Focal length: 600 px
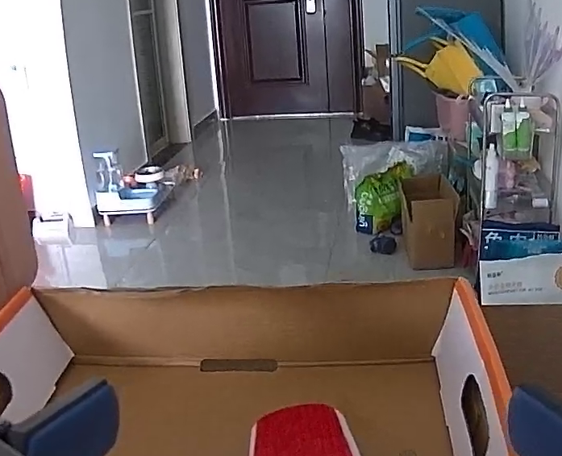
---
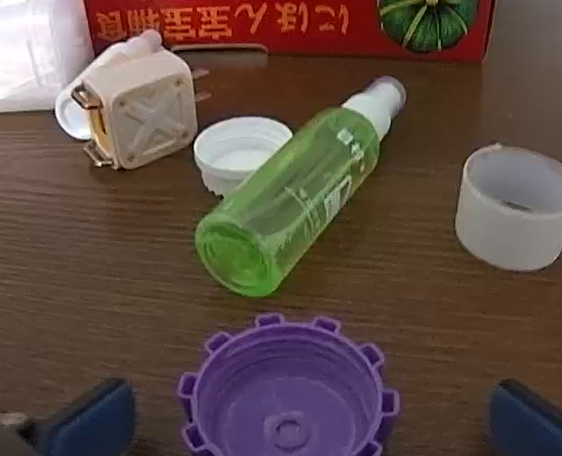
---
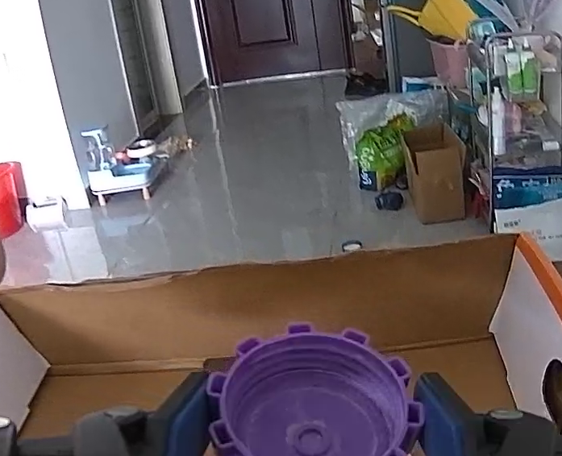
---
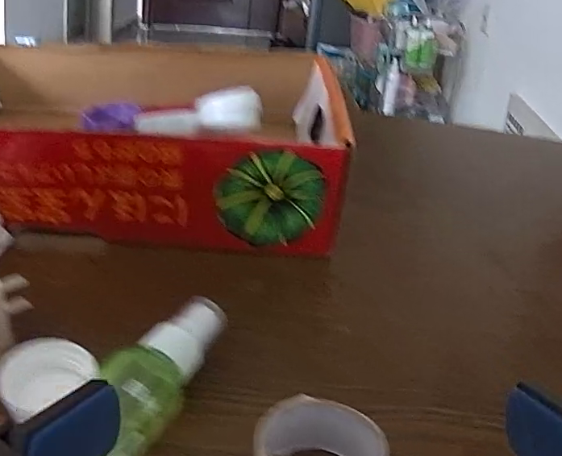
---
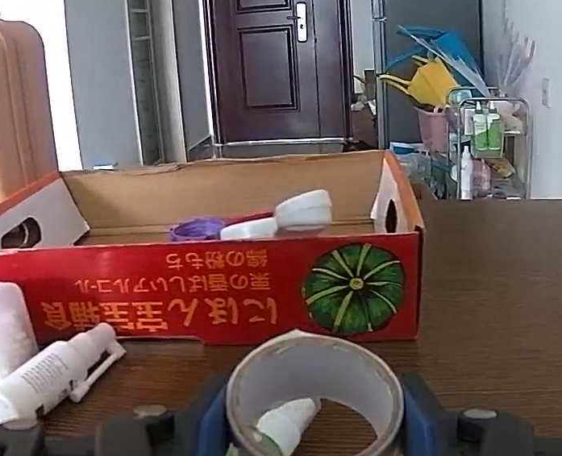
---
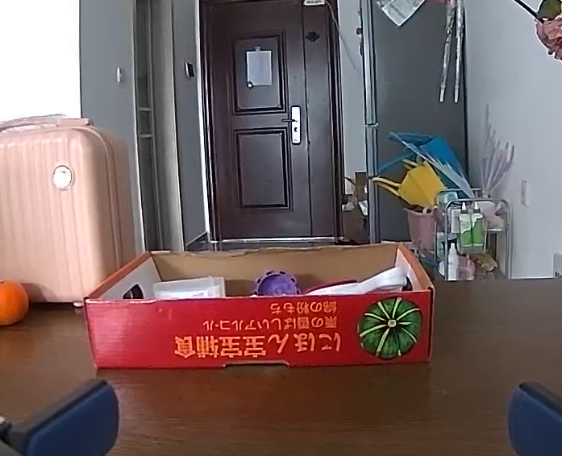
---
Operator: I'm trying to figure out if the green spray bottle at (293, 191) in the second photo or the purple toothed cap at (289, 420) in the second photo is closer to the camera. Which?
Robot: The purple toothed cap.
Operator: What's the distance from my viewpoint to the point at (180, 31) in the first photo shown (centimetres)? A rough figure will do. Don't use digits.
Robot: Three hundred eighty-four centimetres.
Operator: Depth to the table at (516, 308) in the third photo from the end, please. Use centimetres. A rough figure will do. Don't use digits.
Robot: Thirty-one centimetres.
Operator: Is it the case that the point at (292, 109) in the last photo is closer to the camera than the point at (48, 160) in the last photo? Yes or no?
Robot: No.
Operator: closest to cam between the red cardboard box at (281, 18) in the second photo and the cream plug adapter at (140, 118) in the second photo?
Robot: The cream plug adapter.
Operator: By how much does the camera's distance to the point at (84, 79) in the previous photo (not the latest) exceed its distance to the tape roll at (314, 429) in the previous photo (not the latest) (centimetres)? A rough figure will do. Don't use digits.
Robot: Two hundred sixty-one centimetres.
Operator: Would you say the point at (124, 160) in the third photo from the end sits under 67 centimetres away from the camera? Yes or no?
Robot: Yes.
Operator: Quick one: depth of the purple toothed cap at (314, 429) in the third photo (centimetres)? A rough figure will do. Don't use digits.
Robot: Thirteen centimetres.
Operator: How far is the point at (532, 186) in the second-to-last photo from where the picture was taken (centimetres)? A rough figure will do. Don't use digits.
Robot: One hundred eighty-nine centimetres.
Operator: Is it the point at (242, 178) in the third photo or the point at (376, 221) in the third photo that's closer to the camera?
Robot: The point at (376, 221) in the third photo.
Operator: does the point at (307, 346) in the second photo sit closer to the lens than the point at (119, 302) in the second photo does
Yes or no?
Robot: Yes.
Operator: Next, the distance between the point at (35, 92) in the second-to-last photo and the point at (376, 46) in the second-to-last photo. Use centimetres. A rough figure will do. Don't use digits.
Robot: Two hundred fifty-six centimetres.
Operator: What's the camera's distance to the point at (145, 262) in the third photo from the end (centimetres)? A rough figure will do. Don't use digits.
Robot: Thirty-two centimetres.
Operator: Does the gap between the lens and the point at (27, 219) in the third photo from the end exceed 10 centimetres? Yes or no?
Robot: Yes.
